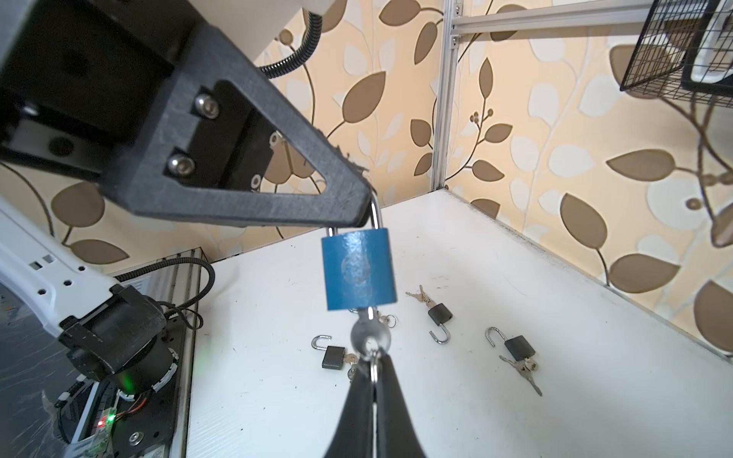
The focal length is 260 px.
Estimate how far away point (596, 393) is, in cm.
34.9
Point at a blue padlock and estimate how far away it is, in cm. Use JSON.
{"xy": [359, 271], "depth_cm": 8.7}
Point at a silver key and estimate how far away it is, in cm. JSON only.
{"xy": [370, 335], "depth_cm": 8.8}
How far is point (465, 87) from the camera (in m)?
0.709
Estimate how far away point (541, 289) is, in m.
0.497
